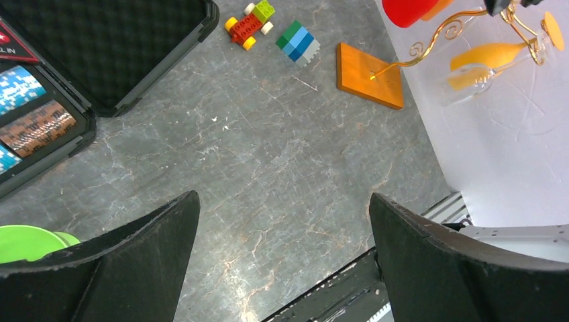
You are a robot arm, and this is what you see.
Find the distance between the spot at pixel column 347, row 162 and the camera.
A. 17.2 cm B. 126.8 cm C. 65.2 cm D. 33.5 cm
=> C. 65.2 cm
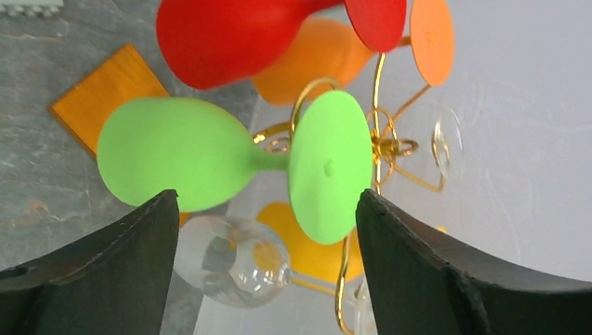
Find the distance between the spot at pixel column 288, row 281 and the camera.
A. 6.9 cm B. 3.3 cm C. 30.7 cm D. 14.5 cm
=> C. 30.7 cm
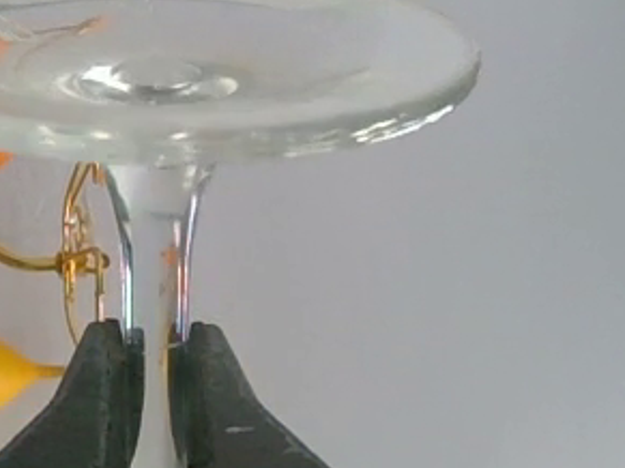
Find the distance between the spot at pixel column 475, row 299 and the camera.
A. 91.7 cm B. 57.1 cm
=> A. 91.7 cm
